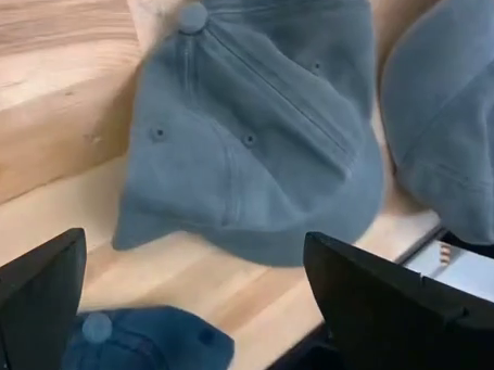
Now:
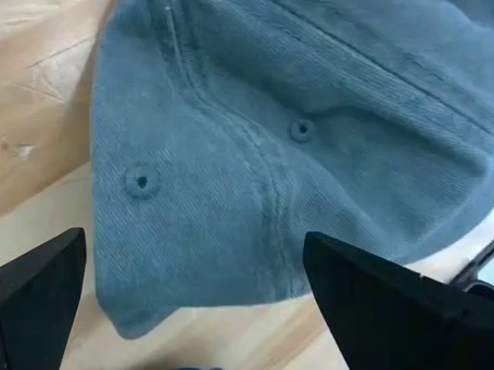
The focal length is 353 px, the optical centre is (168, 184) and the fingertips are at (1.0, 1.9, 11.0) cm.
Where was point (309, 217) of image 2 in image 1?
[254, 187]
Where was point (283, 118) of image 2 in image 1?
[240, 130]
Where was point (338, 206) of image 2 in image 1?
[269, 187]
